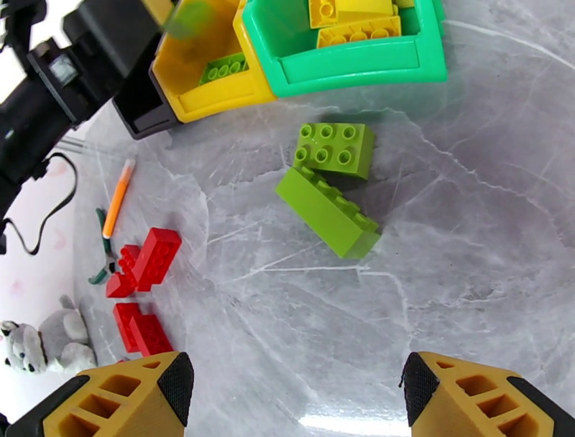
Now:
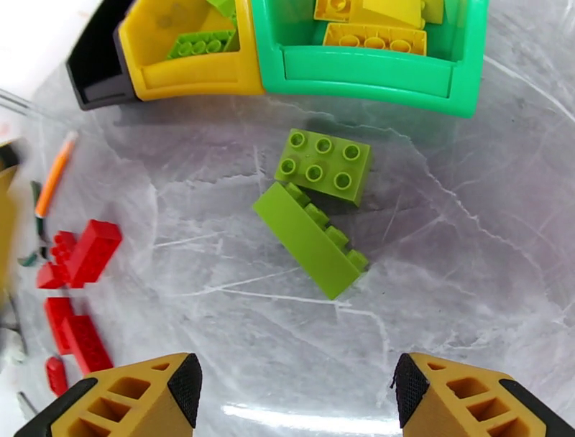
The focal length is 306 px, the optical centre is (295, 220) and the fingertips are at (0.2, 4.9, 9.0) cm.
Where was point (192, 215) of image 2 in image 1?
[236, 210]
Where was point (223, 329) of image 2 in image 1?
[266, 305]
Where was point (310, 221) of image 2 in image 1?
[321, 195]
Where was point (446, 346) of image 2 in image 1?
[462, 300]
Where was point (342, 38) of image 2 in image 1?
[332, 39]
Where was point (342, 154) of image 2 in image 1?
[341, 135]
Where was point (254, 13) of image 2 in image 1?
[251, 36]
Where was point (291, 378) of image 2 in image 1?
[325, 343]
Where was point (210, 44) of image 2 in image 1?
[232, 67]
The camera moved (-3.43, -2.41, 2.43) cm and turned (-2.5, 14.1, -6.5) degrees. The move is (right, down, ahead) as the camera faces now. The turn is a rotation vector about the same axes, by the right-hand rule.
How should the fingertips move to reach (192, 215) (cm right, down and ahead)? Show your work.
Match in image 1: (236, 210)
Lens distortion: small, but the point shifts too little to triangulate reliably
Depth ≈ 20.9 cm
Right of the camera ≈ -7.4 cm
Down from the camera ≈ -0.4 cm
Offset = (right, down, depth) - fingertips = (-7.4, -0.4, 20.9) - (0.2, 4.9, 9.0) = (-7.6, -5.3, 11.9) cm
Between the fingers? no
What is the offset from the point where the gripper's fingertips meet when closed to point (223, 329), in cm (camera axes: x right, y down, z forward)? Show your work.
Match in image 1: (266, 305)
Lens distortion: too large to triangulate
Depth ≈ 18.9 cm
Right of the camera ≈ -4.8 cm
Down from the camera ≈ 7.3 cm
Offset = (right, down, depth) - fingertips = (-4.8, 7.3, 18.9) - (0.2, 4.9, 9.0) = (-5.0, 2.4, 9.9) cm
Between the fingers? no
